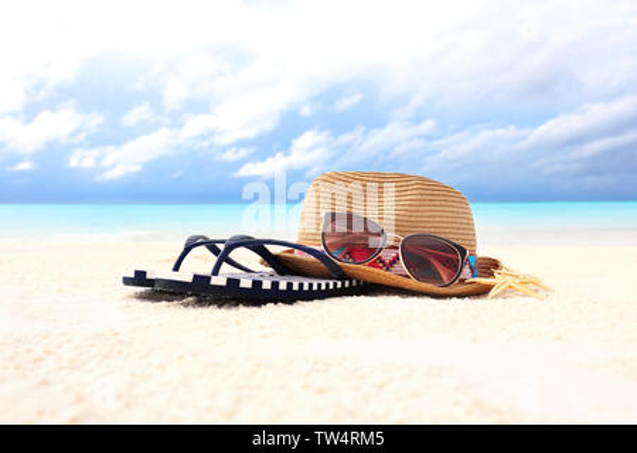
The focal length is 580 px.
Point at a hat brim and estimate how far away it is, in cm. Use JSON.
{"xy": [392, 279], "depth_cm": 52.2}
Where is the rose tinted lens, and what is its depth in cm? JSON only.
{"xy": [431, 259], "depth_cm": 53.4}
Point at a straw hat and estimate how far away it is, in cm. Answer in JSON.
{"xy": [394, 217], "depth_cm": 55.8}
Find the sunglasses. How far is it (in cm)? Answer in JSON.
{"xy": [411, 249], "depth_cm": 53.0}
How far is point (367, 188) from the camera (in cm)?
57.5
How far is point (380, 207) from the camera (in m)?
0.568
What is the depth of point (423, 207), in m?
0.564
